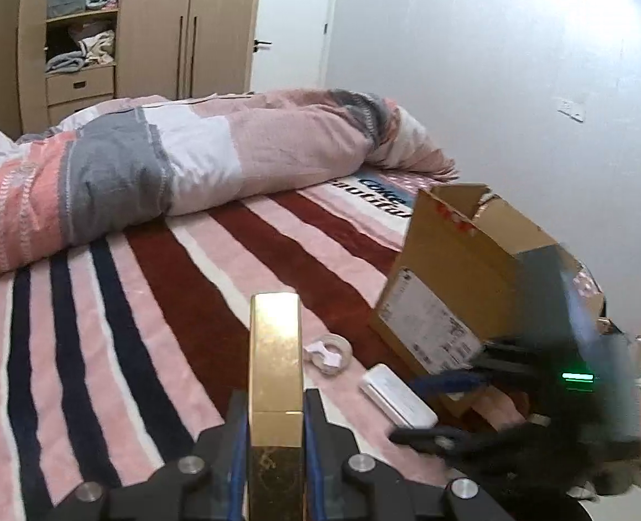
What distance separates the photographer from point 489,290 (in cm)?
25.0

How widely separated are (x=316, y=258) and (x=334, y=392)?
225 mm

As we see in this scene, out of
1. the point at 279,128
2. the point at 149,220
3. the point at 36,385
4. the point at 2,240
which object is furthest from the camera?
the point at 279,128

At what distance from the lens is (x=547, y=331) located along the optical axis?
0.116 meters

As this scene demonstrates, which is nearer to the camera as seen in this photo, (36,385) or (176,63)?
(36,385)

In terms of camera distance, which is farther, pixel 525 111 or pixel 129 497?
pixel 525 111

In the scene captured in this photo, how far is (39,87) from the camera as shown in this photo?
3.744ft

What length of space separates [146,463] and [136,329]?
160mm

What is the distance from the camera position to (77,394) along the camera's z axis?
0.792 ft

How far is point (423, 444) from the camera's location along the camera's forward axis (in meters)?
0.194

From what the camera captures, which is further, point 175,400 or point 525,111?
point 525,111

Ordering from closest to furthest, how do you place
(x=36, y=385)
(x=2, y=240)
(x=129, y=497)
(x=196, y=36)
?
1. (x=129, y=497)
2. (x=36, y=385)
3. (x=2, y=240)
4. (x=196, y=36)

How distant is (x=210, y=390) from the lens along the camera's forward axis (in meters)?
0.284

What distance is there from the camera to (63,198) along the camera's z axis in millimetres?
395

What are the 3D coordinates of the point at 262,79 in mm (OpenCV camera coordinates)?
(-437, -1568, 2585)

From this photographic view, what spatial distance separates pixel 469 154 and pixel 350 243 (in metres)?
1.950

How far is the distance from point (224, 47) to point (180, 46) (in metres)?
0.291

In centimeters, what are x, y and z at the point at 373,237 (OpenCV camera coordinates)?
(9.2, -4.1, 59.0)

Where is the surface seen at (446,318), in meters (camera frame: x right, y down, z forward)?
(0.117, 0.050, 0.297)

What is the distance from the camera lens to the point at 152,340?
31.8 centimetres

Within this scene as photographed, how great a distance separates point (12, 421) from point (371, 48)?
305.7 cm

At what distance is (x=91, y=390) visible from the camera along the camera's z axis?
0.250m

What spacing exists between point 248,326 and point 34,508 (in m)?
0.287
